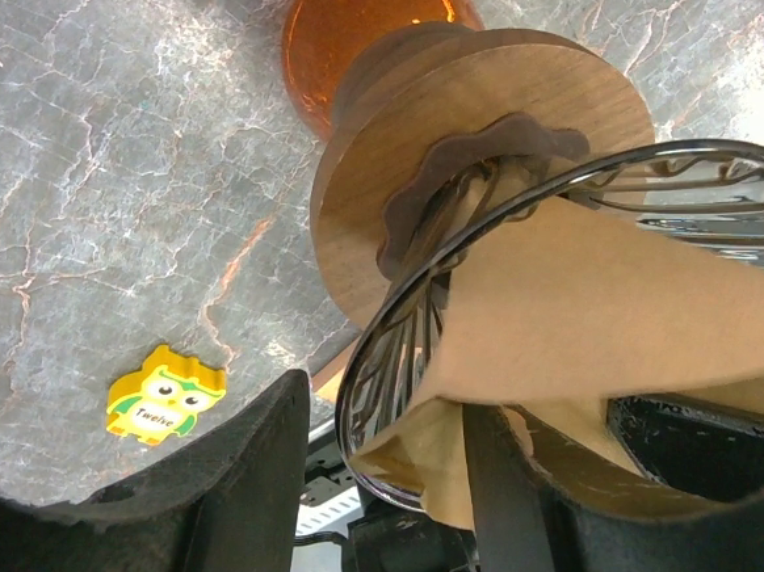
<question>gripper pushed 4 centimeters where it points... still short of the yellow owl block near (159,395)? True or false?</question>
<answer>true</answer>
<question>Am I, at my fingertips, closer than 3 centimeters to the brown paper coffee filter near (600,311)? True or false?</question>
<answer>false</answer>
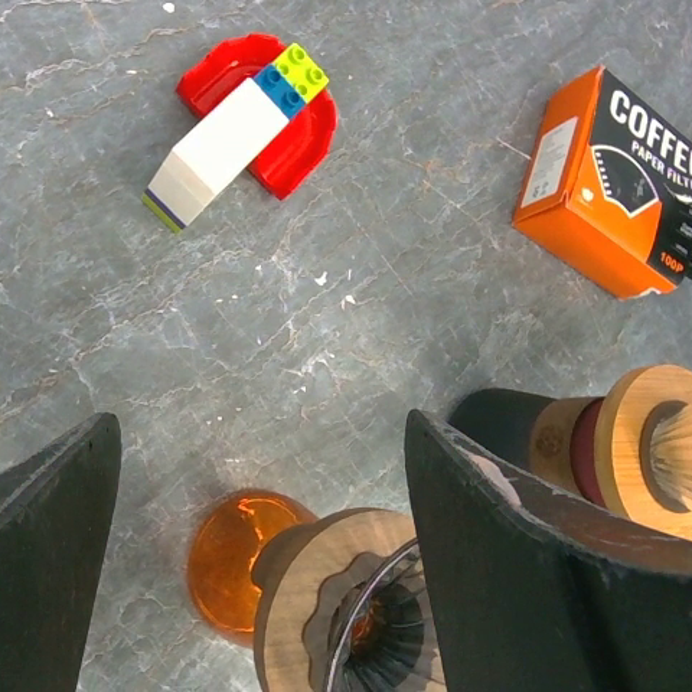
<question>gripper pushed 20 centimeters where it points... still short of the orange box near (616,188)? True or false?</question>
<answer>true</answer>
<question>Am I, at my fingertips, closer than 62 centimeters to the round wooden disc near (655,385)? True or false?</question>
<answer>true</answer>
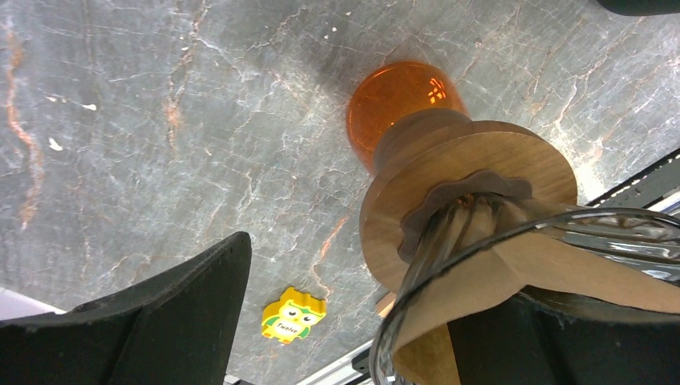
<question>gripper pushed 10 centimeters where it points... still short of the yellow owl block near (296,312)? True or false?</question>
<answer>false</answer>
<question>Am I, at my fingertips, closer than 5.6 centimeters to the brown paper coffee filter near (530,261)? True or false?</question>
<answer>false</answer>
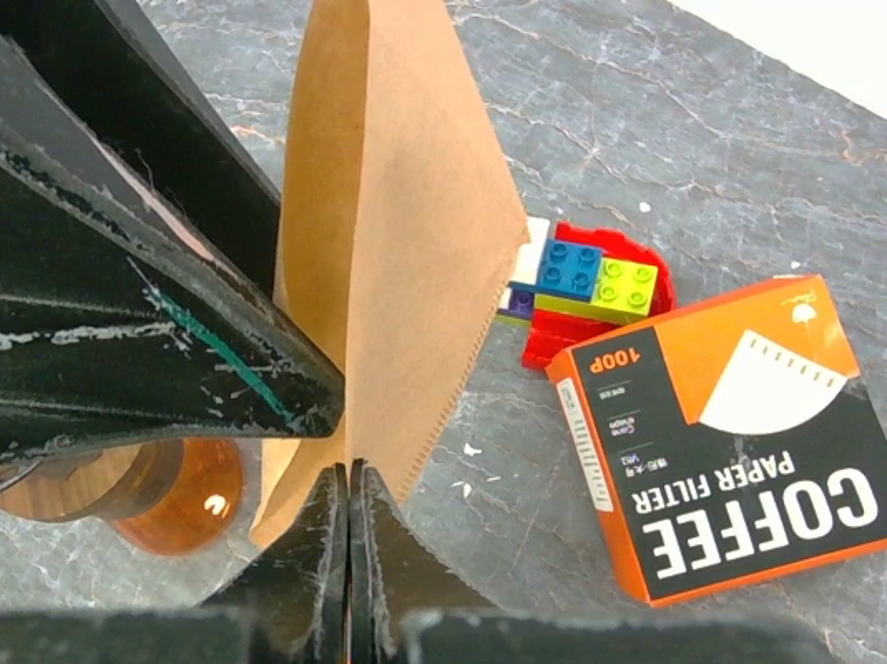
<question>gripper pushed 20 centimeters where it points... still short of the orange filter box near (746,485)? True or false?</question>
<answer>false</answer>
